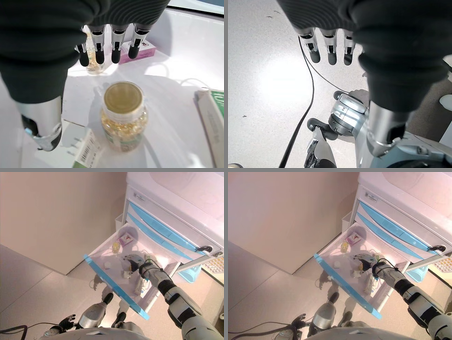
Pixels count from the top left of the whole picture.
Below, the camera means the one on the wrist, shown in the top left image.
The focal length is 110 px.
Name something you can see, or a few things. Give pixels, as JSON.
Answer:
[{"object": "yellow lid", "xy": [123, 115]}]

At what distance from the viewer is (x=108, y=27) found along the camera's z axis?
30.0cm
